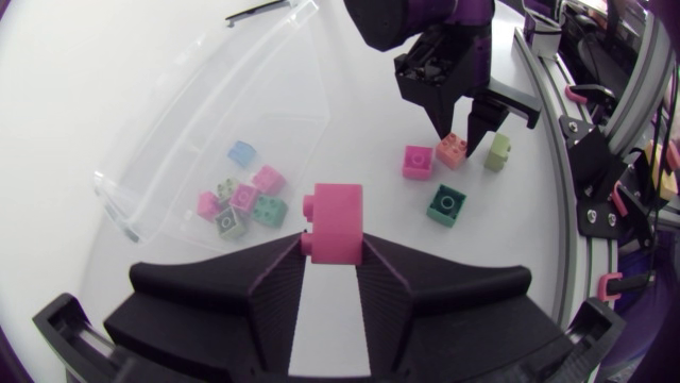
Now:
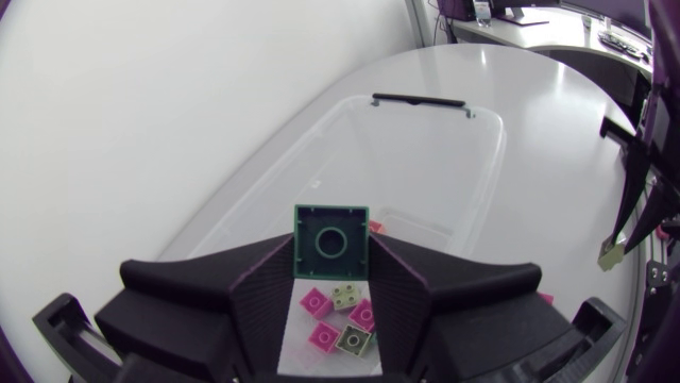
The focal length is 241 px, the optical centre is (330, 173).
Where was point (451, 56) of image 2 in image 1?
out of view
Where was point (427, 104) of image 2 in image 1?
[260, 10]
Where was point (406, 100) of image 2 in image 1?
[246, 13]
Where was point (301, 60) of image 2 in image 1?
[198, 22]
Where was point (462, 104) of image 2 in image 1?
[284, 1]
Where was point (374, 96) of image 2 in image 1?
[227, 19]
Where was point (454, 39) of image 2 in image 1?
out of view
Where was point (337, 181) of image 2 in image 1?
[207, 91]
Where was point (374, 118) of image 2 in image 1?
[230, 36]
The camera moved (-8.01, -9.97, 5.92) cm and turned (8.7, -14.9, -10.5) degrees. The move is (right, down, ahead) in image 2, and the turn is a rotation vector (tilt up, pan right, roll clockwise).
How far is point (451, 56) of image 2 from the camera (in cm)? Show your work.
Same point in image 1: out of view, so can't triangulate
Estimated depth: about 68.3 cm
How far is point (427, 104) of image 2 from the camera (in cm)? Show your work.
Same point in image 1: (260, 10)
Lens distortion: too large to triangulate
Estimated depth: about 21.8 cm
